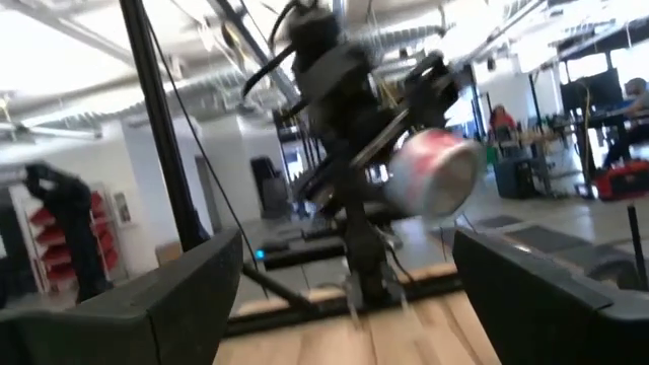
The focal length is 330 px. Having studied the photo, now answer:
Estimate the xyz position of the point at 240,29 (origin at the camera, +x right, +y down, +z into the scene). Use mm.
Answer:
(-552, -1058, 2244)

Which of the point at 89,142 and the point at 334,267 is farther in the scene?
the point at 89,142

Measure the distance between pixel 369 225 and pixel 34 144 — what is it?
5295mm

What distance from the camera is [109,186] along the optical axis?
441.1cm

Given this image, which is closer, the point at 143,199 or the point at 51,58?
the point at 51,58

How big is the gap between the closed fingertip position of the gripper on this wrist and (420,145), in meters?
0.161

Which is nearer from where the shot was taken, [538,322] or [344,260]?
[538,322]

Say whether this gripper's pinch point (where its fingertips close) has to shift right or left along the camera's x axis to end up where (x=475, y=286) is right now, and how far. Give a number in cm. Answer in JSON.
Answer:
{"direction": "right", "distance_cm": 3.4}

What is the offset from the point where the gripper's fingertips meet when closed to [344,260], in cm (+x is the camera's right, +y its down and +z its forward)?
(6.4, 23.0, 97.3)

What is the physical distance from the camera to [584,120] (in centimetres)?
355.6

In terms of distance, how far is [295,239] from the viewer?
3.942 ft

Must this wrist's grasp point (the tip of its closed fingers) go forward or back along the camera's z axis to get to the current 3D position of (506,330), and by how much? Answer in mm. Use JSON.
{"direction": "back", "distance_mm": 27}

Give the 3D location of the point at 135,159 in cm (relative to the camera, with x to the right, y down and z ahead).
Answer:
(-251.7, -33.5, 443.1)

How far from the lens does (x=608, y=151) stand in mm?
3548

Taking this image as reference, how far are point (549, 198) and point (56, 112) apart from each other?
6017 mm

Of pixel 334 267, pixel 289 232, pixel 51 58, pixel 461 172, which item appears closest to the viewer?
pixel 461 172

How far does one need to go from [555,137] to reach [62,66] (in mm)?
5605

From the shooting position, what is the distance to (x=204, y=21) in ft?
9.474

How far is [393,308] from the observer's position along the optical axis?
0.684 meters

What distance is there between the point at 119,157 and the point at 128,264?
4.798ft

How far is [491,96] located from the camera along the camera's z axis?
4793 mm

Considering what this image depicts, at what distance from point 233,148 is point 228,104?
0.640m

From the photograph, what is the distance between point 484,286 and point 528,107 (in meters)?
5.583

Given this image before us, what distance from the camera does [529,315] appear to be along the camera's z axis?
0.074 meters

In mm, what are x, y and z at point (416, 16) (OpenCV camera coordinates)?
(1015, -1796, 3504)

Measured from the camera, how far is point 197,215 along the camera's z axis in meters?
0.703

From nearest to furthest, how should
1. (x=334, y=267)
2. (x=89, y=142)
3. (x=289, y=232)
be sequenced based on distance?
1. (x=334, y=267)
2. (x=289, y=232)
3. (x=89, y=142)
